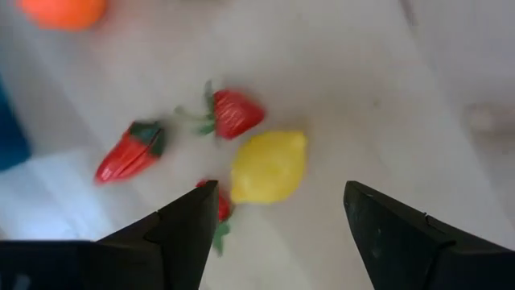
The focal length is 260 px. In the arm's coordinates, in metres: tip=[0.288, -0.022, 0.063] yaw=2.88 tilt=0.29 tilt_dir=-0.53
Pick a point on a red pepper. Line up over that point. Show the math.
Red pepper: at (137, 152)
Going straight down, the gripper lands at: (298, 161)
Gap right in the picture ≈ -0.110 m
Gap up in the picture ≈ -0.003 m
Picture right, in the arm's axes = (cos(yaw), sin(yaw)) = (cos(2.88), sin(2.88)) = (-0.966, 0.259)
Picture up, in the arm's axes = (-sin(yaw), cos(yaw)) = (-0.259, -0.966)
Move = gap right × picture right + gap up × picture up = -0.110 × (-0.966, 0.259) + (-0.003) × (-0.259, -0.966) = (0.107, -0.026) m
Target = tip + move = (0.288, -0.022) + (0.107, -0.026) = (0.395, -0.048) m
Length of the move = √(0.107² + (-0.026)²) = 0.110 m
Lined up already (within 0.02 m)? 0.110 ≥ 0.02, so no
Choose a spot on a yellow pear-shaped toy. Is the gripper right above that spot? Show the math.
Yellow pear-shaped toy: at (269, 163)
Going straight down, the gripper lands at: (298, 161)
Gap right in the picture ≈ -0.016 m
Gap up in the picture ≈ -0.001 m
Picture right, in the arm's axes = (cos(yaw), sin(yaw)) = (cos(2.88), sin(2.88)) = (-0.966, 0.259)
Picture up, in the arm's axes = (-sin(yaw), cos(yaw)) = (-0.259, -0.966)
Move = gap right × picture right + gap up × picture up = -0.016 × (-0.966, 0.259) + (-0.001) × (-0.259, -0.966) = (0.016, -0.003) m
Target = tip + move = (0.288, -0.022) + (0.016, -0.003) = (0.304, -0.025) m
Length of the move = √(0.016² + (-0.003)²) = 0.016 m
Lined up (within 0.02 m)? 0.016 < 0.02, so yes
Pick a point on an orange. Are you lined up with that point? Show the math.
Orange: at (58, 14)
Going straight down, the gripper lands at: (298, 161)
Gap right in the picture ≈ -0.145 m
Gap up in the picture ≈ 0.083 m
Picture right, in the arm's axes = (cos(yaw), sin(yaw)) = (cos(2.88), sin(2.88)) = (-0.966, 0.259)
Picture up, in the arm's axes = (-sin(yaw), cos(yaw)) = (-0.259, -0.966)
Move = gap right × picture right + gap up × picture up = -0.145 × (-0.966, 0.259) + 0.083 × (-0.259, -0.966) = (0.119, -0.118) m
Target = tip + move = (0.288, -0.022) + (0.119, -0.118) = (0.407, -0.140) m
Length of the move = √(0.119² + (-0.118)²) = 0.168 m
Lined up (within 0.02 m)? 0.168 ≥ 0.02, so no
